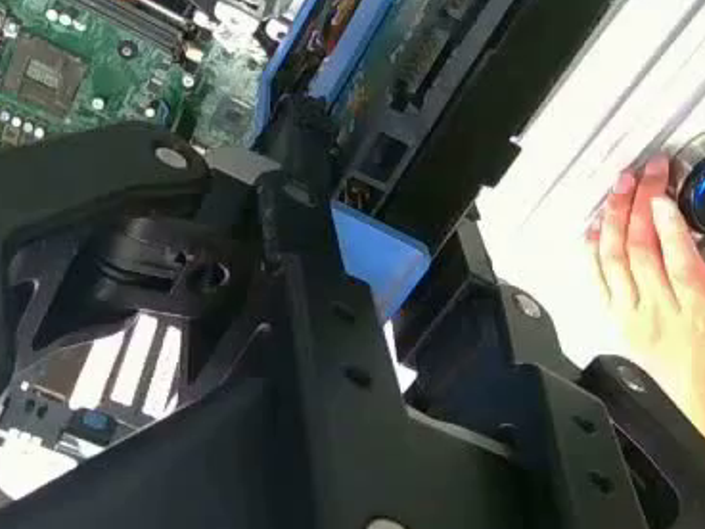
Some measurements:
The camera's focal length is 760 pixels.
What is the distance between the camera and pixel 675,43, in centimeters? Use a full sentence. From where the picture was taken, pixel 675,43 is about 45.1 cm away.
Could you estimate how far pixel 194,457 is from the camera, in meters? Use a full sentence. The camera is separated from pixel 194,457 by 0.073 m.
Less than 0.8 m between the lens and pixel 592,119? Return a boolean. true
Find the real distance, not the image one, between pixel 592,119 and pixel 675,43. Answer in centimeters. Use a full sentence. A string stretched from pixel 592,119 to pixel 675,43 would measure 6.4 cm.
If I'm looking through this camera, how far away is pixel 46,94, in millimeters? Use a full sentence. The depth of pixel 46,94 is 442 mm.
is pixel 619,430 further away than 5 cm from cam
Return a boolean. true
